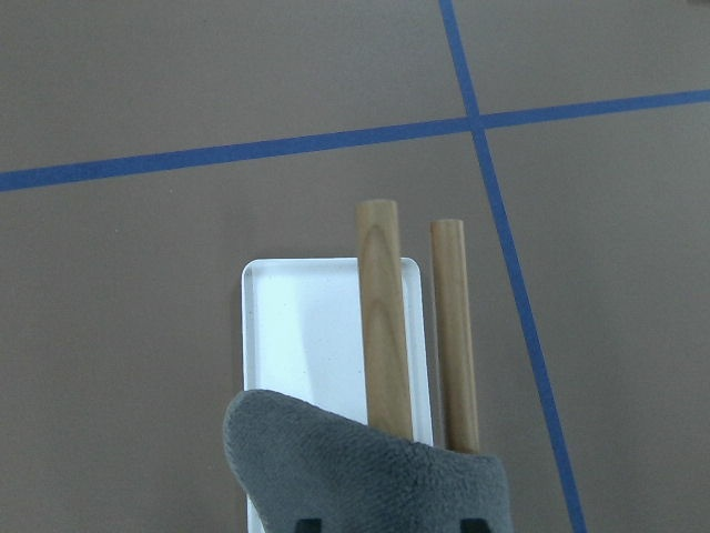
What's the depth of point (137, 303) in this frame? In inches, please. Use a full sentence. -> From the viewpoint of this photo, point (137, 303) is 10.8 inches away.
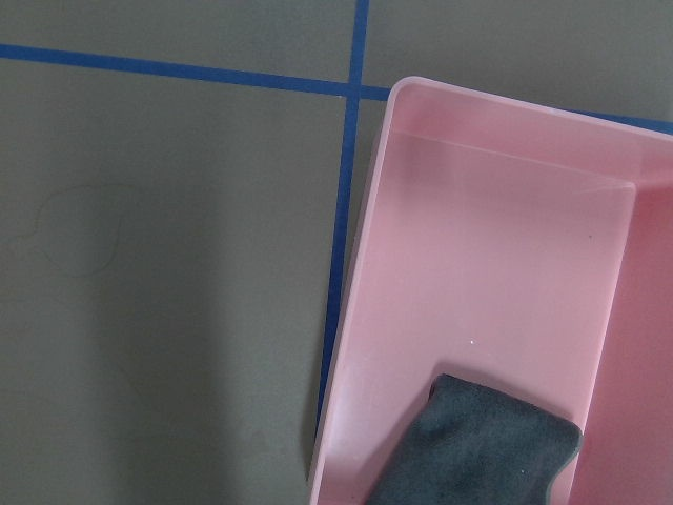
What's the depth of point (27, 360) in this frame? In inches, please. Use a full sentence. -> From the viewpoint of this photo, point (27, 360) is 14.7 inches away.
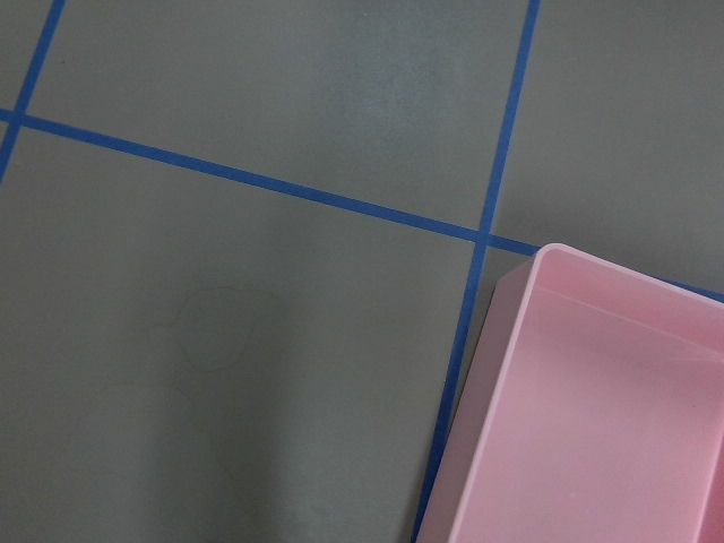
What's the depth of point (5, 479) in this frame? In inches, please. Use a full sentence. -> From the viewpoint of this photo, point (5, 479) is 15.9 inches away.
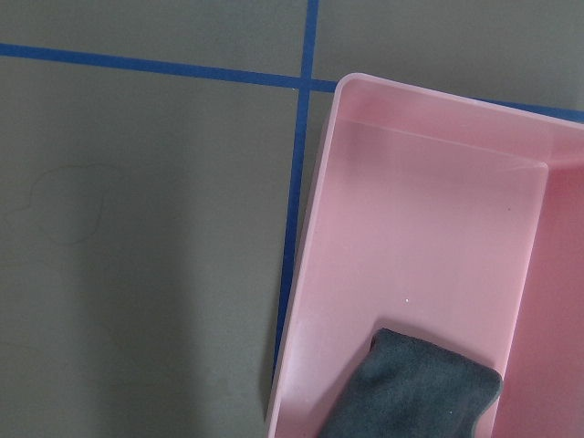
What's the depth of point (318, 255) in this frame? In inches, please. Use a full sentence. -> From the viewpoint of this photo, point (318, 255) is 15.4 inches away.
